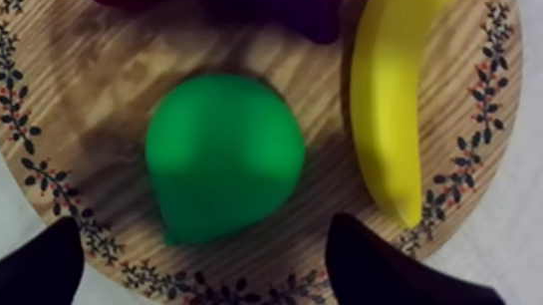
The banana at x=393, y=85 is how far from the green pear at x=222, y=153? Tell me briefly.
The distance is about 7.7 centimetres.

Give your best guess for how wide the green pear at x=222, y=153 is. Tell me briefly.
Just about 6.0 centimetres.

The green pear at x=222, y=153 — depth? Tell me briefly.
Estimated at 13.8 centimetres.

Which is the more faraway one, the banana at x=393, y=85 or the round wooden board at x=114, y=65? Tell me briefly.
The round wooden board is further.

